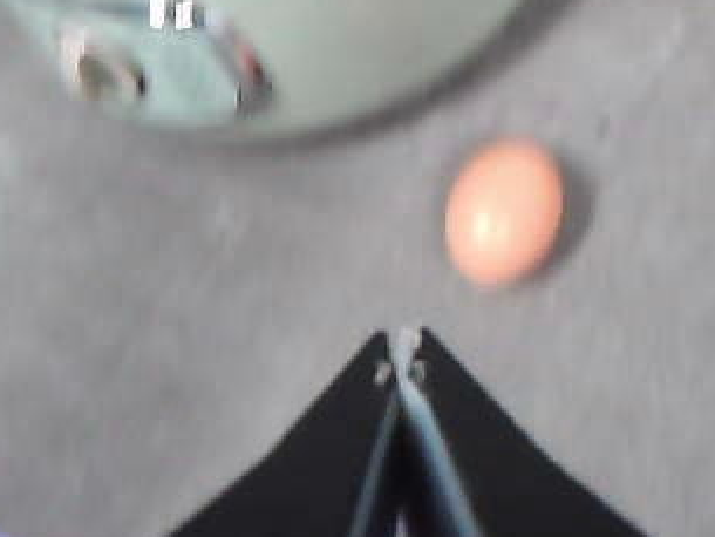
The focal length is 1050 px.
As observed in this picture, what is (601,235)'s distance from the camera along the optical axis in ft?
1.355

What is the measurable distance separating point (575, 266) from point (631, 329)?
3.4 cm

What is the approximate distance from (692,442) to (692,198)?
96mm

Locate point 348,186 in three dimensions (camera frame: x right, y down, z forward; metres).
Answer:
(-0.004, -0.035, 0.456)

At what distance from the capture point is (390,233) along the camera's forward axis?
0.440 meters

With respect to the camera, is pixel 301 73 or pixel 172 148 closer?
pixel 301 73

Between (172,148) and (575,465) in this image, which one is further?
(172,148)

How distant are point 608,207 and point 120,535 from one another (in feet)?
0.740

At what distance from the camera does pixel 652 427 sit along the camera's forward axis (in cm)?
37.7

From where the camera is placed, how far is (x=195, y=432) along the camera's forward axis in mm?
426

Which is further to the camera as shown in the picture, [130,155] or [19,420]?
[130,155]

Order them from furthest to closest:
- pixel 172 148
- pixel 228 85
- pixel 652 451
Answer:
pixel 172 148, pixel 228 85, pixel 652 451

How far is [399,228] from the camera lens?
0.440m

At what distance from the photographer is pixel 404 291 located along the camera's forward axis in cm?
42.8

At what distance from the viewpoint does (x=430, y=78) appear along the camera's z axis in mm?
431

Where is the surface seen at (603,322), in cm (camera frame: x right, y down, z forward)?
(9.3, 2.0, 39.8)

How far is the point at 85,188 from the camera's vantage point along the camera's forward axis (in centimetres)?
49.4

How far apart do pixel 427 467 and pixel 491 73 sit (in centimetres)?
37.5

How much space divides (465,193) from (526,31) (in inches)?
4.19

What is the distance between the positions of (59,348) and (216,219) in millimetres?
84

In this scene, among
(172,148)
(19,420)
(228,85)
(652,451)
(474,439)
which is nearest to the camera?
(474,439)

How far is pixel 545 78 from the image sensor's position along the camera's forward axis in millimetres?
451

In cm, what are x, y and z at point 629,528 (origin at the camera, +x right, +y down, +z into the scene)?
(2.2, 2.1, 8.6)
